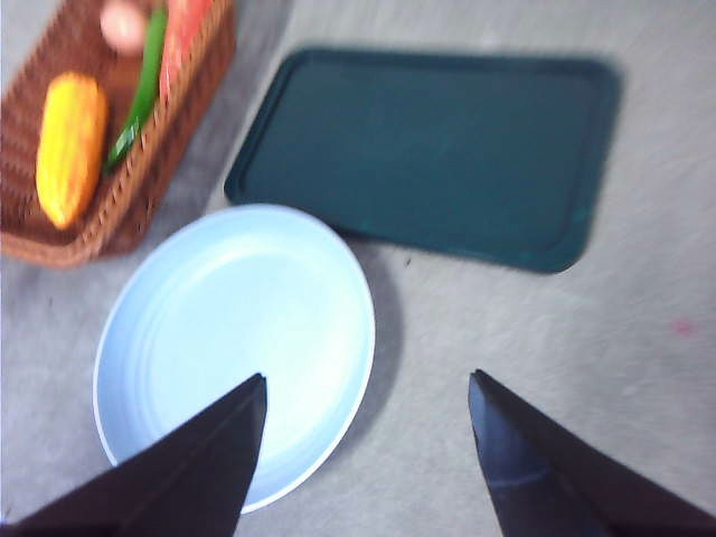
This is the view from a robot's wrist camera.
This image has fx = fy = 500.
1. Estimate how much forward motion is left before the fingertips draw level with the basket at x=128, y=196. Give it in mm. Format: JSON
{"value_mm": 245}
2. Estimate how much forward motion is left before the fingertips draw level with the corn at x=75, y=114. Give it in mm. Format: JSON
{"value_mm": 327}
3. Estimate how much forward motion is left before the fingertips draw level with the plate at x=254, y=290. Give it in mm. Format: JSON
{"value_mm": 227}
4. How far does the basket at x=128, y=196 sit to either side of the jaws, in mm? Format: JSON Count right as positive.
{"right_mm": -168}
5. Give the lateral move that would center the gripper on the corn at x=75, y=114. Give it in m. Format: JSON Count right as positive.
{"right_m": -0.238}
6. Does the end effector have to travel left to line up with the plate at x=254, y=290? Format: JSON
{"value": true}
